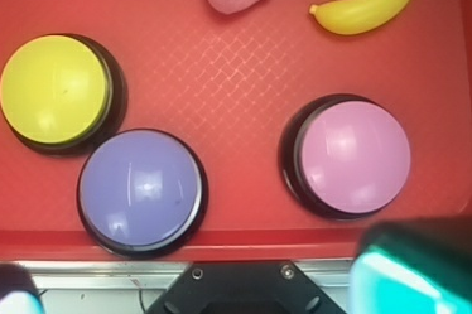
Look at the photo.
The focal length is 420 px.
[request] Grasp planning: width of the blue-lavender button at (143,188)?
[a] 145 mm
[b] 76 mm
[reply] b
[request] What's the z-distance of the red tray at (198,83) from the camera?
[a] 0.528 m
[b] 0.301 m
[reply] b
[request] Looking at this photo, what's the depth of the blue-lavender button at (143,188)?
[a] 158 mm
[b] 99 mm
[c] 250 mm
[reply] c
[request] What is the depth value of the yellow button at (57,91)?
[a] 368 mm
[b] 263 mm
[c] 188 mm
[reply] b
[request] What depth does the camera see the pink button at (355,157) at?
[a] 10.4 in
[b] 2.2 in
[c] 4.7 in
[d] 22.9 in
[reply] a
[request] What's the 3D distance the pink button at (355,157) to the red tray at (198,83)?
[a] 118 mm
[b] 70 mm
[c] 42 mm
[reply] a
